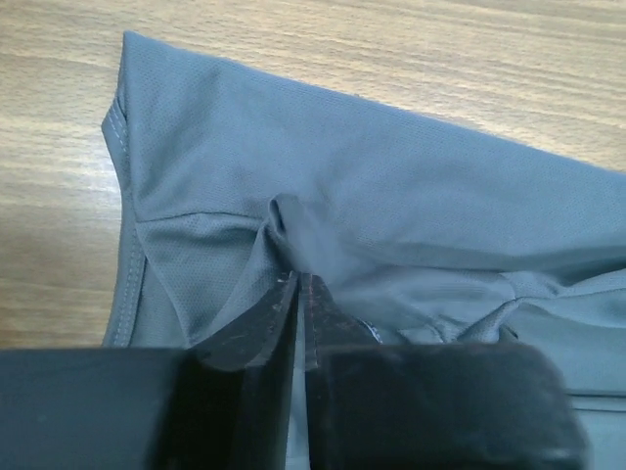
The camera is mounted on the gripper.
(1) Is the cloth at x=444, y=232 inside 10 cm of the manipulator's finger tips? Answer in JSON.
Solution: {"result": true}
